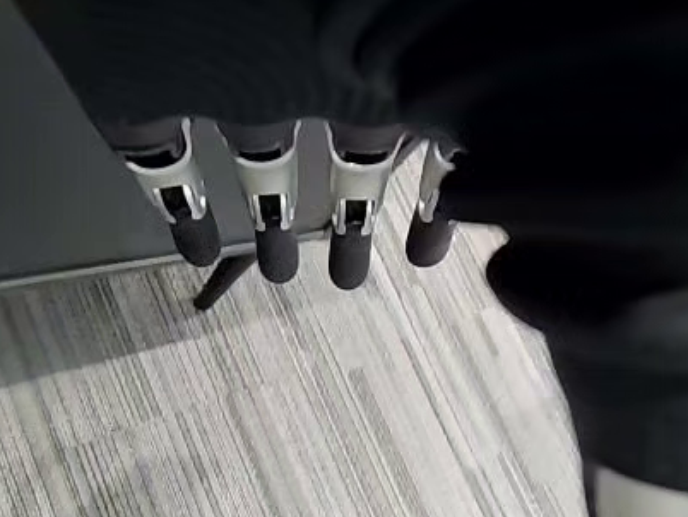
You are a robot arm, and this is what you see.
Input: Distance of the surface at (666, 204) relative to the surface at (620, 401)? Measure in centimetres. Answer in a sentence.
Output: The real-world distance between the surface at (620, 401) and the surface at (666, 204) is approximately 3.0 cm.
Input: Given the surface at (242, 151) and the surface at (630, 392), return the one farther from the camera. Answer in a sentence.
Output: In this photo, of the surface at (242, 151) and the surface at (630, 392), the more distant one is the surface at (242, 151).
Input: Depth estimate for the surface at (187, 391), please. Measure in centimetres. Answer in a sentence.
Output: The picture puts the surface at (187, 391) at a depth of 65.0 cm.
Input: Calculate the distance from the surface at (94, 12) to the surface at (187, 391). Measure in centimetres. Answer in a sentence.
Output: The segment joining the surface at (94, 12) and the surface at (187, 391) has a length of 63.2 cm.
